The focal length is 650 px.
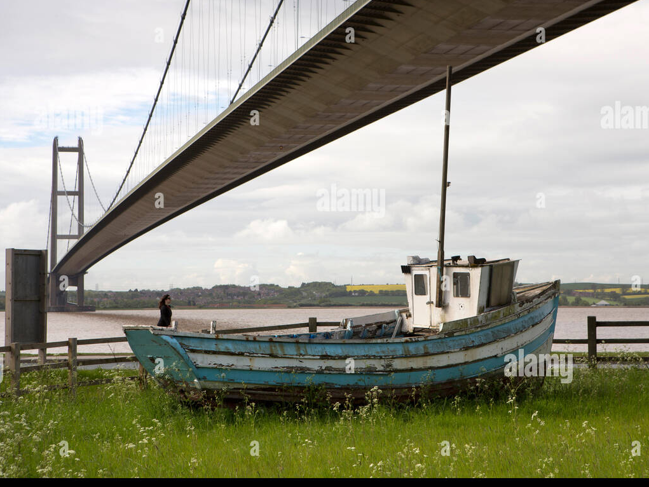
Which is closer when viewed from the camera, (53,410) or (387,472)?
(387,472)

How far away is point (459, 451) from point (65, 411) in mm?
6873

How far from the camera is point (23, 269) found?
1168cm

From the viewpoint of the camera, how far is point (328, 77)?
2452cm

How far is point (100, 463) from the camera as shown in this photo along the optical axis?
25.3ft

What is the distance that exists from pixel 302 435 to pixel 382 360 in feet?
7.02

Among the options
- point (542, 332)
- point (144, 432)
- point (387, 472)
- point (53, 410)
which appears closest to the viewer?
point (387, 472)

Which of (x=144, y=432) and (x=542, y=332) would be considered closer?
(x=144, y=432)

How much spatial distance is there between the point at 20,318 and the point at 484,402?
320 inches

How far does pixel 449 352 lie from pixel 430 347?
0.43m

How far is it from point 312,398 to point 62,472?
4.13 m

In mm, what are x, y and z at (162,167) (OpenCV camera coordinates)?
(-8840, -4157, 35972)

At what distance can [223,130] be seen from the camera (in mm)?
31498

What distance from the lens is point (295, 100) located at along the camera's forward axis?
2719 centimetres

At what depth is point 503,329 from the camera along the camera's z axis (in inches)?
459

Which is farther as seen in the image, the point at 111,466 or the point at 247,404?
the point at 247,404

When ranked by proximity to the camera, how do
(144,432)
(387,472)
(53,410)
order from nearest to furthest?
(387,472) → (144,432) → (53,410)

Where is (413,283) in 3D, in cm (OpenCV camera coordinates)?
(182, 82, 1324)

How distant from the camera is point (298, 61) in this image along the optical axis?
23.5 meters

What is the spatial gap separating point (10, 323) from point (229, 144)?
2231 cm

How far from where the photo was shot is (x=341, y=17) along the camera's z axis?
66.2 ft

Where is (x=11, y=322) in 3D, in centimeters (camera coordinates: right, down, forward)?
(-545, 136, 1162)

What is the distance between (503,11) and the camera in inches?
687
